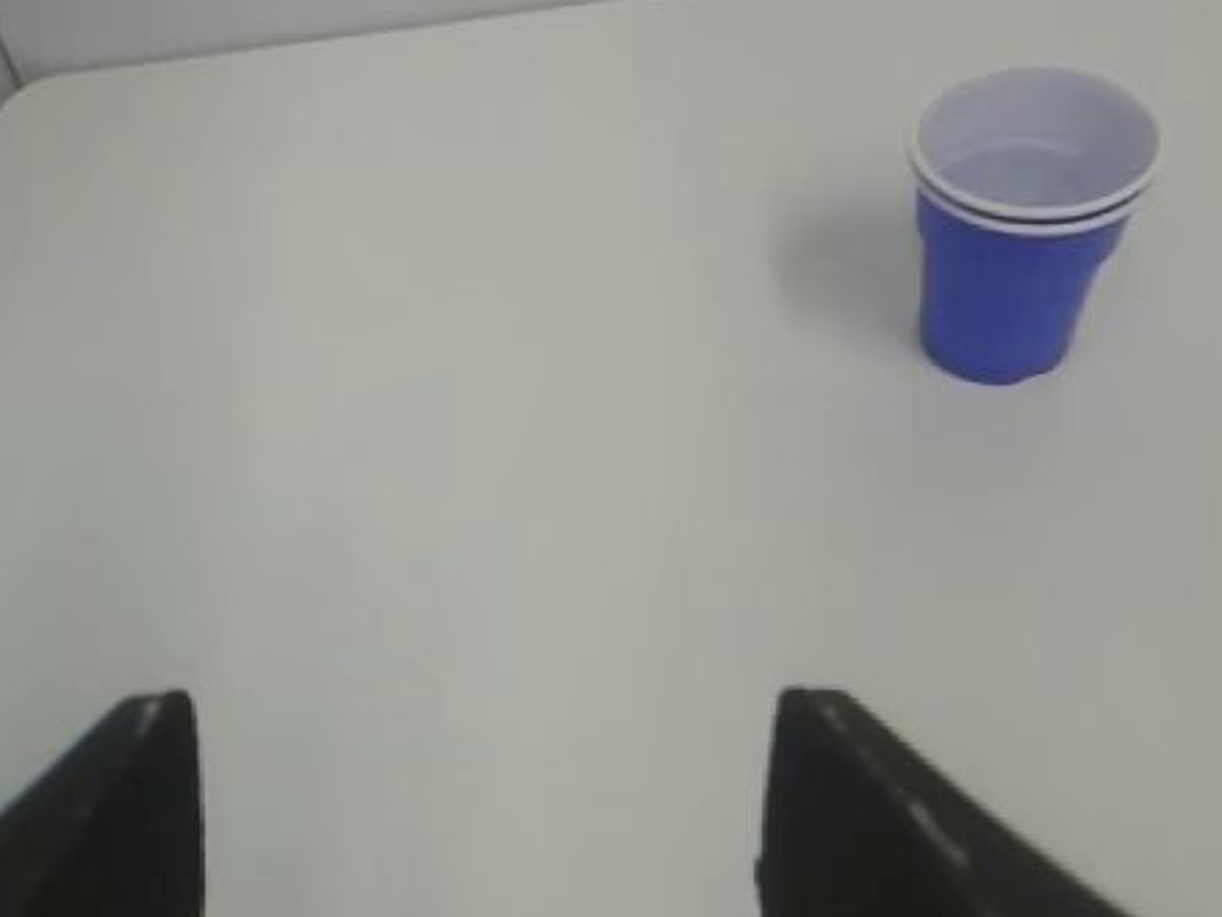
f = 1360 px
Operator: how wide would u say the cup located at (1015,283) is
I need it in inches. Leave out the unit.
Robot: 2.6
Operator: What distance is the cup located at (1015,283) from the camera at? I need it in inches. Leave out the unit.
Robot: 16.9
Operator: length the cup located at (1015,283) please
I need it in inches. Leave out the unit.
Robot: 4.1
